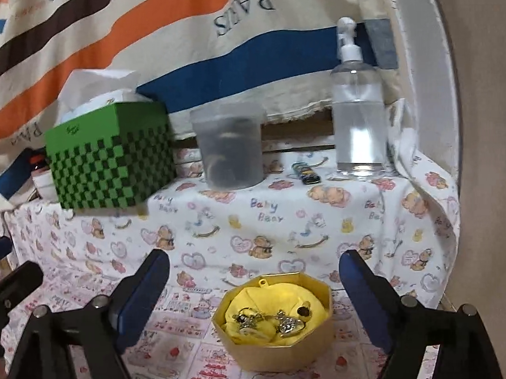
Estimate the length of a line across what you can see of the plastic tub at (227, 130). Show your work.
Actual size ~ 7.6 cm
Opposite edges: (200, 148), (261, 144)
Size in pixels = sqrt((261 - 200)**2 + (148 - 144)**2) = 61 px
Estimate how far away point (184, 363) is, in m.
0.188
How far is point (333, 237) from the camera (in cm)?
26.1
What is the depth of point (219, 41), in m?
0.310
